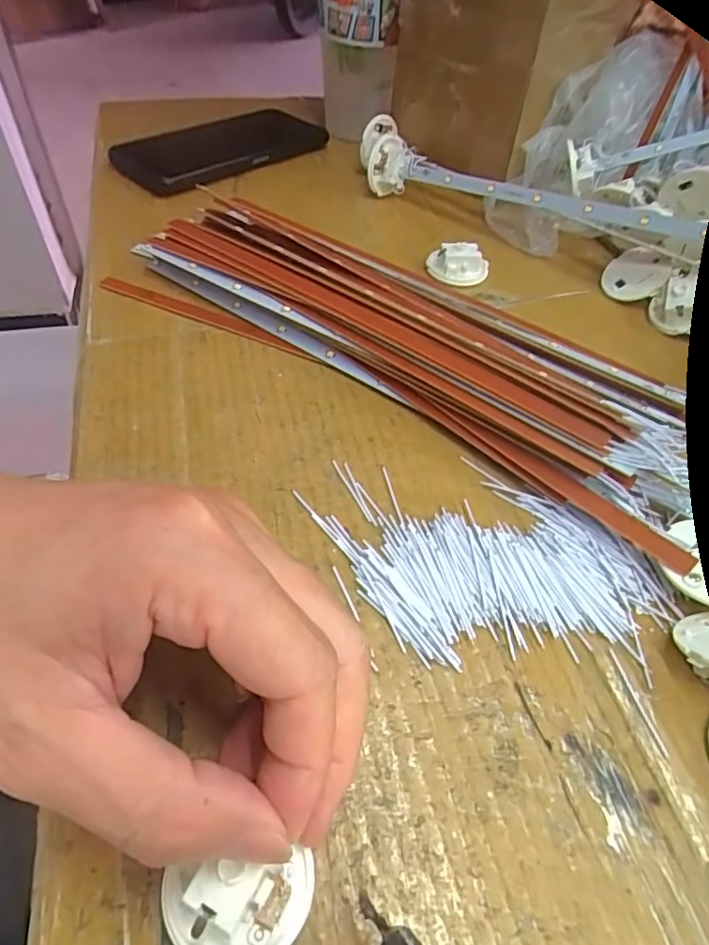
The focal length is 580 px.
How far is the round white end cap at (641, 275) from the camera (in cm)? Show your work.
Edges: (601, 274), (670, 274)
Real size: about 4.2 cm
Apparent size = 670 - 601 = 69 px
Distance = focal length * real size / apparent size = 580 * 4.2 / 69 = 35.3 cm
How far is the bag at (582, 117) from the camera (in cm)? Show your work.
Edges: (653, 31), (514, 245)
Real size: about 17.5 cm
Apparent size = sqrt((653 - 514)^2 + (245 - 31)^2) = 255 px
Distance = focal length * real size / apparent size = 580 * 17.5 / 255 = 39.8 cm
